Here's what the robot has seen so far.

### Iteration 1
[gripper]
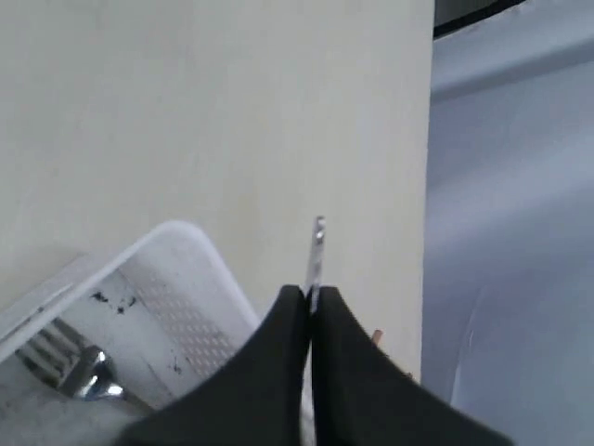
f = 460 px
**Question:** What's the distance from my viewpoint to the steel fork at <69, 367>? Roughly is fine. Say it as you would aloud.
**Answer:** two hundred fifty-two millimetres


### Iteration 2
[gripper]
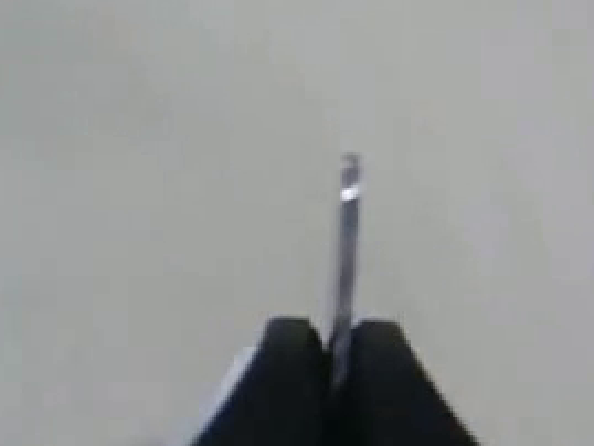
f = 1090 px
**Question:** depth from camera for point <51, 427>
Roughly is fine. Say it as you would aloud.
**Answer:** four hundred twenty-three millimetres

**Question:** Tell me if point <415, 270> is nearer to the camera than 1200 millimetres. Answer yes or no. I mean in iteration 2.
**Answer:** yes


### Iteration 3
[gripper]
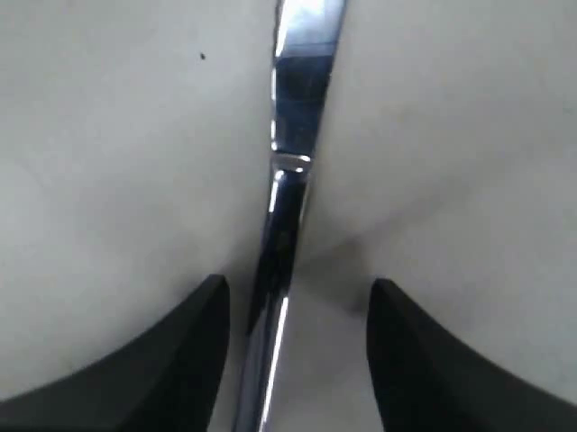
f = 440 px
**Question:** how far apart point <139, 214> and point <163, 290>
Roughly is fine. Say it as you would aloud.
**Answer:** twenty-four millimetres


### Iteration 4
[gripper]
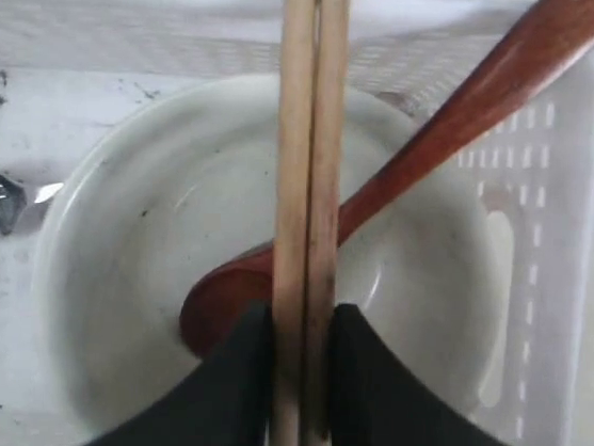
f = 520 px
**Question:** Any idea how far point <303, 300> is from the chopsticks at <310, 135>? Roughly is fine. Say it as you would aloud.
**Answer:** thirty-three millimetres

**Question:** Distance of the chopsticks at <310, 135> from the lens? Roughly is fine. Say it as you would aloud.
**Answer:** one hundred five millimetres

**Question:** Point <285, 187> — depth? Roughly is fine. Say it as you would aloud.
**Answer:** one hundred five millimetres

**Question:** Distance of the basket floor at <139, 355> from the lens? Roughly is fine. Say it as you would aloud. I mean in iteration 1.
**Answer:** two hundred eighty-three millimetres

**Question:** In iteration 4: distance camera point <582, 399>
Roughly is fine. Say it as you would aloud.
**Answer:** two hundred eighteen millimetres

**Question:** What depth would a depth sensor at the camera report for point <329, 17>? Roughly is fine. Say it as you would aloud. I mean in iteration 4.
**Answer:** one hundred three millimetres

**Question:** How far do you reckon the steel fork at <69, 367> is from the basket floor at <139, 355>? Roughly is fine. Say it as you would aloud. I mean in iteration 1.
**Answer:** forty-two millimetres

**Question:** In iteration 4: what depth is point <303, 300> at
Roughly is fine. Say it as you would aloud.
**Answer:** one hundred seven millimetres

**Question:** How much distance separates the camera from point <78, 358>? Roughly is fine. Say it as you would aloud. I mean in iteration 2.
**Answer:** four hundred thirty-eight millimetres

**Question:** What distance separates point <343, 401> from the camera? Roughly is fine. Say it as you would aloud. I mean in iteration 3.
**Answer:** one hundred thirty-eight millimetres

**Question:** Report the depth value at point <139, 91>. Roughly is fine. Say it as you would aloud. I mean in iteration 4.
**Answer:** one hundred ninety-one millimetres

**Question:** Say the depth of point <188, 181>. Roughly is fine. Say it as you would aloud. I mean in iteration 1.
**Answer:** three hundred twenty-three millimetres

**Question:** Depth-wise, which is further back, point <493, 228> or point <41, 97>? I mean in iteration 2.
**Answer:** point <493, 228>

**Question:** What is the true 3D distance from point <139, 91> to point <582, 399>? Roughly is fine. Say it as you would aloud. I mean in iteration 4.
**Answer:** two hundred twelve millimetres

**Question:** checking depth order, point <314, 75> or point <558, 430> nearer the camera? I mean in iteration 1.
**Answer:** point <314, 75>

